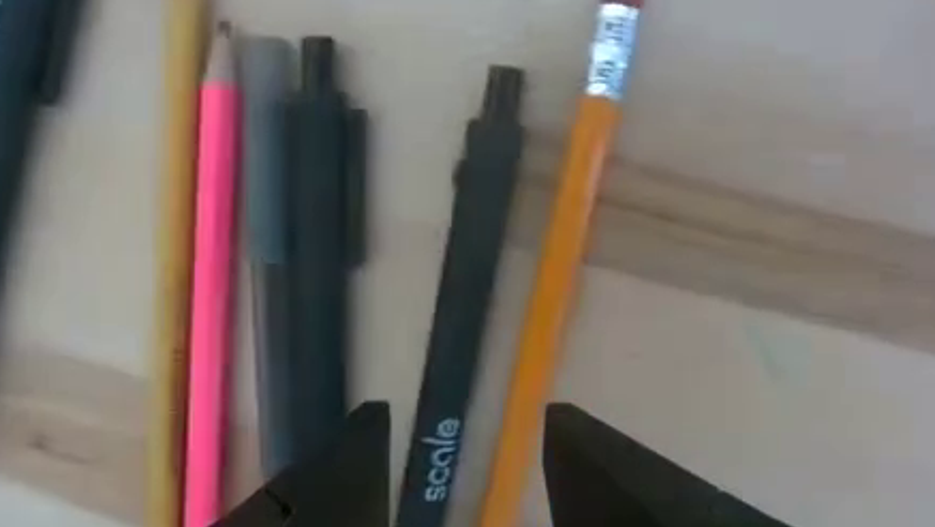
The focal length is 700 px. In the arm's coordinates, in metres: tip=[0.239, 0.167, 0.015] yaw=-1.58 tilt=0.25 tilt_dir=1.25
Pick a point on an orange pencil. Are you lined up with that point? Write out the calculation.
Orange pencil: pixel (540, 326)
Spot straight below the gripper: (494, 362)
Error right in the image: about 0.008 m
Error up in the image: about 0.009 m
Image right, in the arm's axes = (cos(yaw), sin(yaw)) = (cos(-1.58), sin(-1.58)) = (-0.009, -1.000)
Image up, in the arm's axes = (-sin(yaw), cos(yaw)) = (1.000, -0.009)
Move = error right * image right + error up * image up = 0.008 * (-0.009, -1.000) + 0.009 * (1.000, -0.009) = (0.009, -0.008) m
New position = tip + move = (0.239, 0.167) + (0.009, -0.008) = (0.248, 0.159) m
Length of the move = sqrt(0.009^2 + (-0.008)^2) = 0.012 m
Lined up (within 0.02 m)? 0.012 < 0.02, so yes
